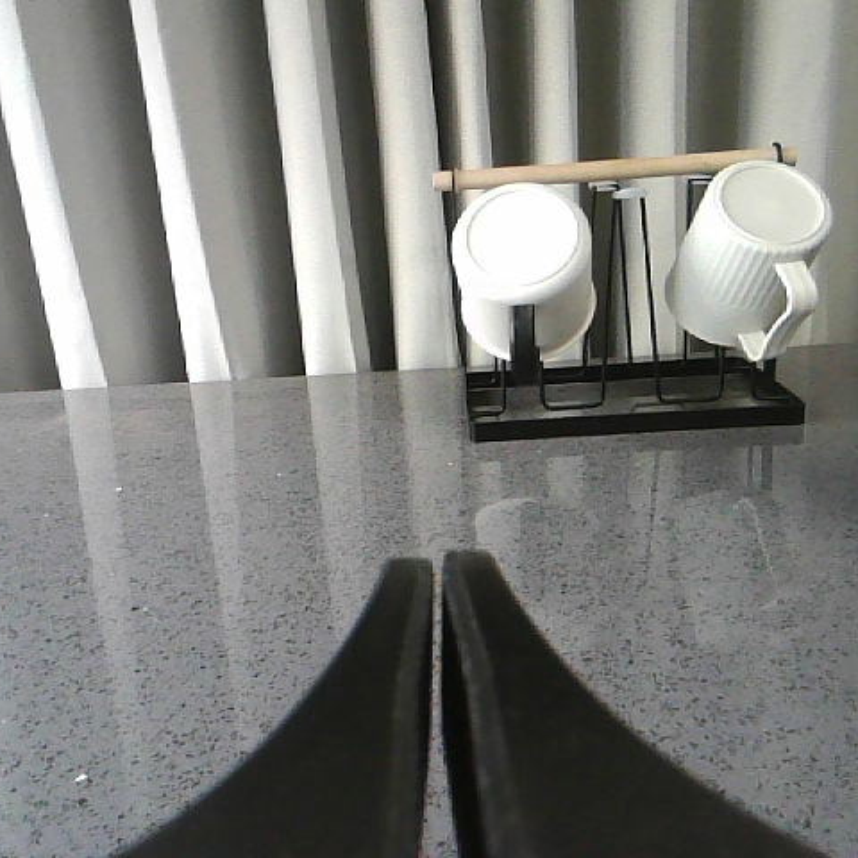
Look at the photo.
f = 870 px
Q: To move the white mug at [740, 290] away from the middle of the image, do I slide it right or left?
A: right
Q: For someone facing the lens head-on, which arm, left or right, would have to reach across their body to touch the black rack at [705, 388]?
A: right
